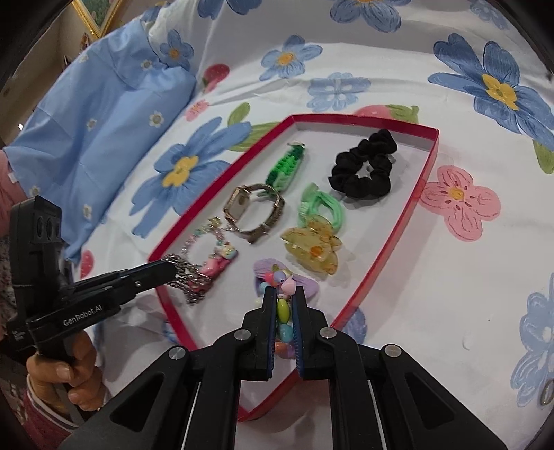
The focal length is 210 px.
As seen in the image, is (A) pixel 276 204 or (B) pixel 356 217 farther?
(A) pixel 276 204

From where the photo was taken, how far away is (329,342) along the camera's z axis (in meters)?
0.07

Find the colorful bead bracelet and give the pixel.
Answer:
[284,311]

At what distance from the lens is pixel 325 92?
0.970 ft

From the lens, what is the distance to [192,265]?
20.1cm

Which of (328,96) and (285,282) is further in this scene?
(328,96)

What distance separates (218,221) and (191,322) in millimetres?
116

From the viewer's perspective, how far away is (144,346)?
0.460ft

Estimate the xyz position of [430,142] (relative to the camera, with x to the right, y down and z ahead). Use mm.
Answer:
(153, -98, 163)

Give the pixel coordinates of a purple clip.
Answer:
(305, 284)

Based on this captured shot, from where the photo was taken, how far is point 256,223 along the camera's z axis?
0.706 ft

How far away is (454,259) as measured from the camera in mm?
116

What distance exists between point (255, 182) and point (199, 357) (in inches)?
8.40

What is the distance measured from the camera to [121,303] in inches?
4.51

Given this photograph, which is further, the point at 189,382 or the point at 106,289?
the point at 106,289

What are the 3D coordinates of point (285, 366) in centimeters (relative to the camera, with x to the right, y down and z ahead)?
(0.3, 8.6, 12.4)

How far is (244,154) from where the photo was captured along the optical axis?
0.26 metres

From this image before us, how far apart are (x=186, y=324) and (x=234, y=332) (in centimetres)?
12.0
